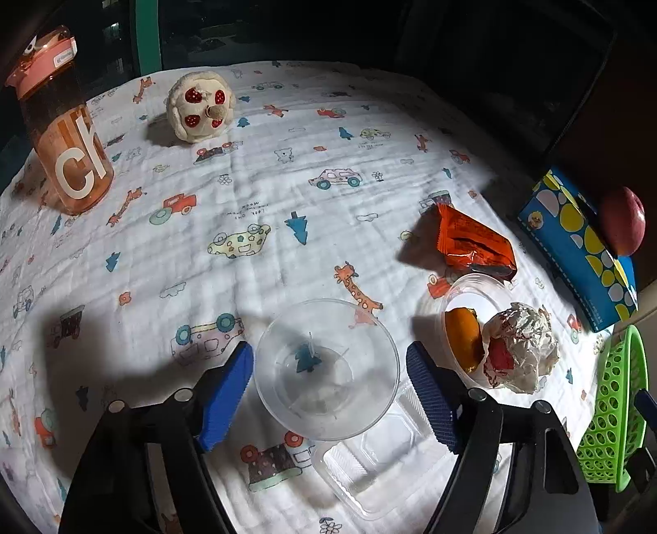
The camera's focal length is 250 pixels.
<question>The orange wrapper at pixel [472, 242] is how far from the camera?</question>
<answer>186 mm.</answer>
<question>For the log: distance between the small plush toy at pixel [201, 107] and the printed cloth at pixel [254, 197]?</question>
<answer>126 mm.</answer>
<question>How far is the small plush toy at pixel [201, 107] from where the picture was taken?</question>
<answer>192 mm.</answer>
<question>How far away does the printed cloth at pixel [254, 197] sit from the point where this was shot?</question>
<answer>206 mm.</answer>
<question>Could you estimate how far the spot at [339, 496] is from the camera?</question>
<answer>110 mm.</answer>
<question>Which has more distance from the camera: the spot at [305, 100] or the spot at [156, 328]?</question>
<answer>The spot at [305, 100].</answer>
<question>Does the spot at [217, 304] fall at a range of less than 100 mm from the camera? Yes or no?</question>
<answer>No.</answer>
<question>Check which of the spot at [526, 170] and the spot at [318, 474] is farther from the camera.</question>
<answer>The spot at [526, 170].</answer>
